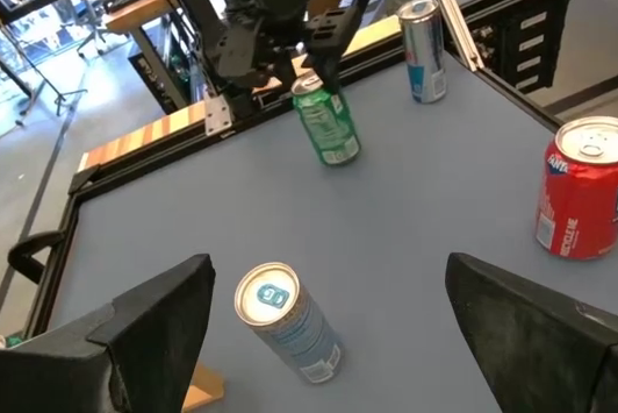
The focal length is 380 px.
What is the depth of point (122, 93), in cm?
353.8
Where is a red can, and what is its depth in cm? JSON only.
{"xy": [597, 156], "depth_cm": 27.4}
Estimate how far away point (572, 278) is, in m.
0.349
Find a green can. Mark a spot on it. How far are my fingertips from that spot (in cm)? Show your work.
Where the fingertips would meet: at (330, 273), depth: about 11.0 cm
Green can: at (321, 106), depth: about 48.0 cm
Forward = object depth - fingertip depth = 48.0 - 11.0 = 37.0 cm
Right of the fingertips: about 2.3 cm
Down from the fingertips: about -14.8 cm
Straight-line distance = sqrt(forward^2 + right^2 + down^2) = sqrt(37.0^2 + 2.3^2 + (-14.8)^2) = 39.9 cm
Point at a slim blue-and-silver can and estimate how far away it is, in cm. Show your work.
Pixel: (419, 13)
Edge pixels: (405, 53), (443, 47)
Size in pixels = sqrt((443 - 405)^2 + (53 - 47)^2) = 38 px
Physical size: about 5.3 cm
Depth = focal length * physical size / size in pixels = 380 * 5.3 / 38 = 53.0 cm
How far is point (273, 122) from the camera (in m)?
0.712
